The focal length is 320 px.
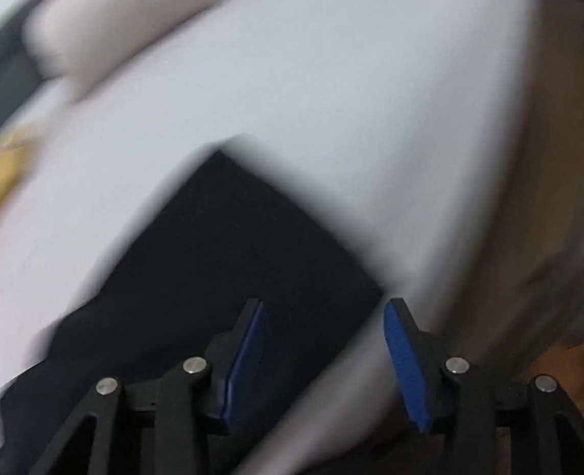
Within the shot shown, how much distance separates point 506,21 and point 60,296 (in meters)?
0.835

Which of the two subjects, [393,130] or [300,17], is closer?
[393,130]

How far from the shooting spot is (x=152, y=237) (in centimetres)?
33.4

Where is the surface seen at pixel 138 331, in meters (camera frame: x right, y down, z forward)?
(-0.141, 0.086, 0.256)

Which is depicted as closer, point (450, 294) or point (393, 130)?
point (450, 294)

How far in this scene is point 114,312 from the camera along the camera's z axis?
0.269 m

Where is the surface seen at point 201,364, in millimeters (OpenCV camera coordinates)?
(-25, 34, 78)

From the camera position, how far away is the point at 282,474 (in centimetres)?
17.7

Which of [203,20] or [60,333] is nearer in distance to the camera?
[60,333]

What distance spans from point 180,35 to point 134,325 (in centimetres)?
95.5

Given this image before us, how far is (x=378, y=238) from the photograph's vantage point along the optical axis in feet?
0.796

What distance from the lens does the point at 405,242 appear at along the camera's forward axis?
0.232 metres

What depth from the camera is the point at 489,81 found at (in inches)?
11.35

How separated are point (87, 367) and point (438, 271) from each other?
1.060 ft

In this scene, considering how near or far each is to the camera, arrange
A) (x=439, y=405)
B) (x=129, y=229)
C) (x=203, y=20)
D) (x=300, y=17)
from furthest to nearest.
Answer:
(x=203, y=20)
(x=300, y=17)
(x=129, y=229)
(x=439, y=405)

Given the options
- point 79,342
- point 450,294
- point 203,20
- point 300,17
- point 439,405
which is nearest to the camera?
point 439,405

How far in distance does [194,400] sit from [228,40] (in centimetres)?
74.5

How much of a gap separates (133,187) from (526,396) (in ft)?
1.567

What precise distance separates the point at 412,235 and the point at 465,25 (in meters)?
0.411

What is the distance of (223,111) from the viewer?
0.431 m

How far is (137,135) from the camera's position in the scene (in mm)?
506

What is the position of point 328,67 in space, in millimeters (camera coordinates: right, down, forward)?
(48, -242, 402)

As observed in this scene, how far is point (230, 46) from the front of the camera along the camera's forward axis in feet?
1.903
